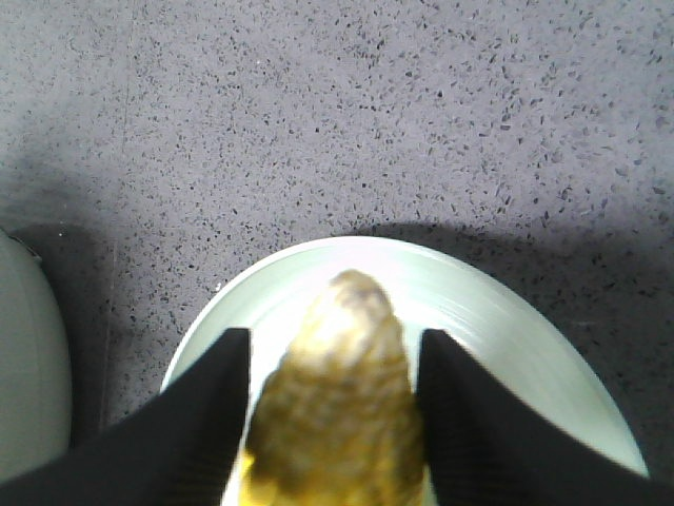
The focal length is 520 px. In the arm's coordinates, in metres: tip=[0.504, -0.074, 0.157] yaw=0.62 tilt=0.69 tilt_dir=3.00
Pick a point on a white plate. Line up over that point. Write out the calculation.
White plate: pixel (436, 290)
Spot straight below the gripper: (337, 367)
Error right in the image ≈ -0.002 m
Error up in the image ≈ 0.018 m
Image right, in the arm's axes = (cos(yaw), sin(yaw)) = (cos(0.62), sin(0.62)) = (0.814, 0.581)
Image up, in the arm's axes = (-sin(yaw), cos(yaw)) = (-0.581, 0.814)
Move = error right × image right + error up × image up = -0.002 × (0.814, 0.581) + 0.018 × (-0.581, 0.814) = (-0.012, 0.013) m
Target = tip + move = (0.504, -0.074) + (-0.012, 0.013) = (0.492, -0.061) m
Length of the move = √((-0.012)² + 0.013²) = 0.018 m
Lined up already (within 0.02 m)? 0.018 < 0.02, so yes
